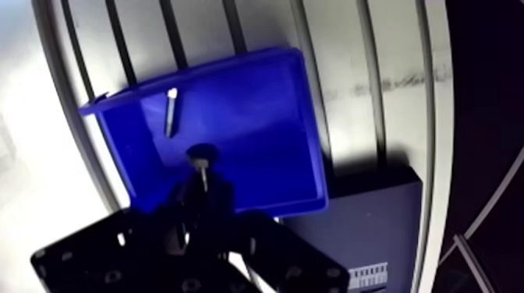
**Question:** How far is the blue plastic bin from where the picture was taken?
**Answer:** 0.239 m

